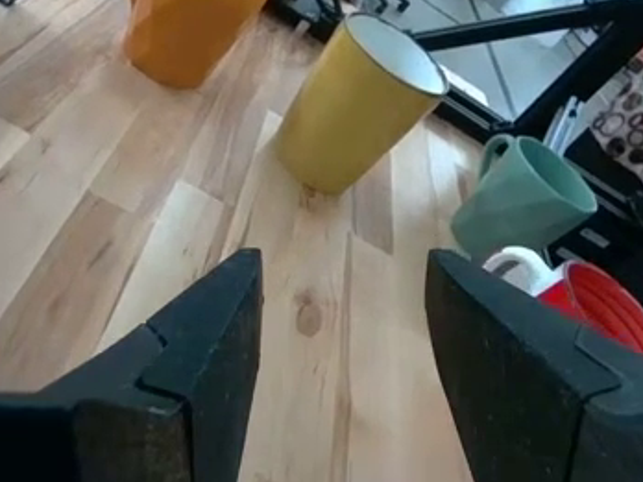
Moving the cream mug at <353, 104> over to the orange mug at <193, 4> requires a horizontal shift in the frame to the left.
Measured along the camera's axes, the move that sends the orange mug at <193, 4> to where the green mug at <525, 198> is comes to 26.1 centimetres to the right, 13.9 centimetres down and 7.6 centimetres forward.
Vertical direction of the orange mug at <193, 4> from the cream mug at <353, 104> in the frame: up
